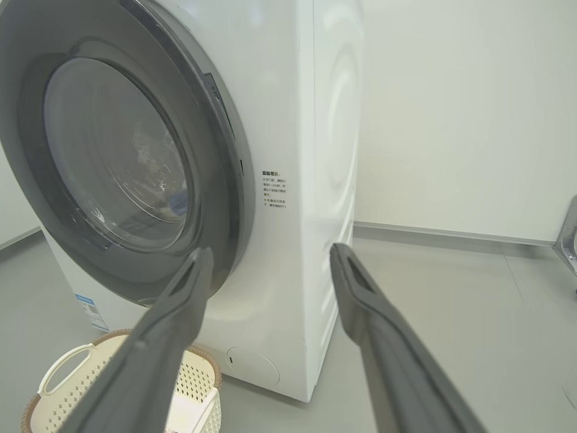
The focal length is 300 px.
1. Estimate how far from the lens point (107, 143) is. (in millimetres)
508 millimetres
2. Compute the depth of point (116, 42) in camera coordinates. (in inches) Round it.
13 inches
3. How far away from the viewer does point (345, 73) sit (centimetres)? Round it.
45 centimetres
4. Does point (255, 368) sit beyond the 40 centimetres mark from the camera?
Yes
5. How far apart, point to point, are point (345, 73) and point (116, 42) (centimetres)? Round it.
31 centimetres
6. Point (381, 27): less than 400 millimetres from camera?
No
